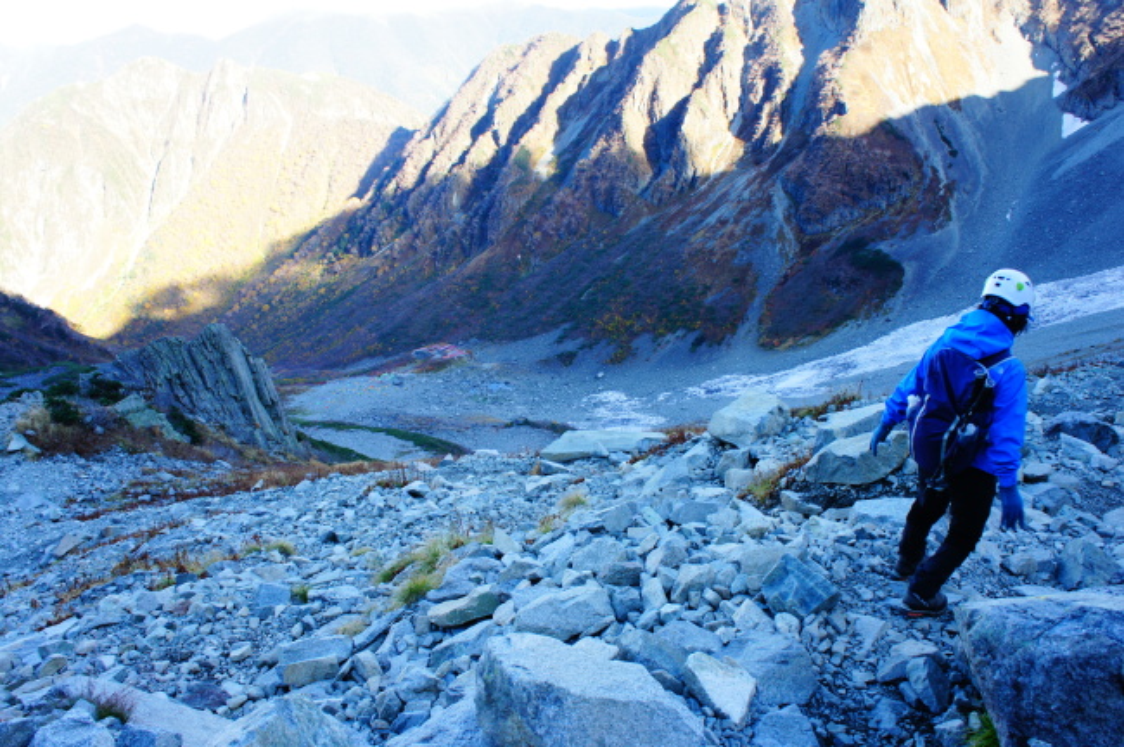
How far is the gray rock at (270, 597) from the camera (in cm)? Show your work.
Endpoints: (254, 596), (290, 596)
Physical size ≈ 37.2 cm
Size in the image = 290 − 254 = 36 px
Focal length ≈ 580 px
Depth = focal length × physical size / size in the image = 580 × 37.2 / 36 = 599.3 cm
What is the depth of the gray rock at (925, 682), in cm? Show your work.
Endpoints: (913, 658), (944, 710)
Physical size ≈ 31.5 cm
Size in the image = √((944 − 913)² + (710 − 658)²) = 61 px
Depth = focal length × physical size / size in the image = 580 × 31.5 / 61 = 299.5 cm
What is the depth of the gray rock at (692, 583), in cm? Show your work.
Endpoints: (673, 583), (712, 583)
Physical size ≈ 27.7 cm
Size in the image = 712 − 673 = 39 px
Depth = focal length × physical size / size in the image = 580 × 27.7 / 39 = 411.9 cm
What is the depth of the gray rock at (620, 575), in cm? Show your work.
Endpoints: (597, 573), (642, 573)
Physical size ≈ 35.7 cm
Size in the image = 642 − 597 = 45 px
Depth = focal length × physical size / size in the image = 580 × 35.7 / 45 = 460.1 cm
